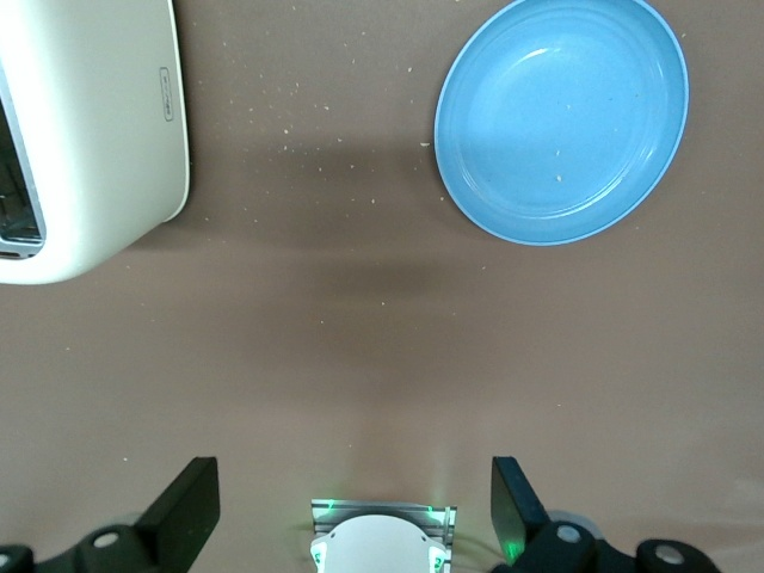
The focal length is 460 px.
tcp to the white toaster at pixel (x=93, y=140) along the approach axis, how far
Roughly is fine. Approximately 12 cm.
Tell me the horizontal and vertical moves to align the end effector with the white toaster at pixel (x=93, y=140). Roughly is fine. Move 16 cm to the left and 14 cm up to align with the white toaster at pixel (x=93, y=140).
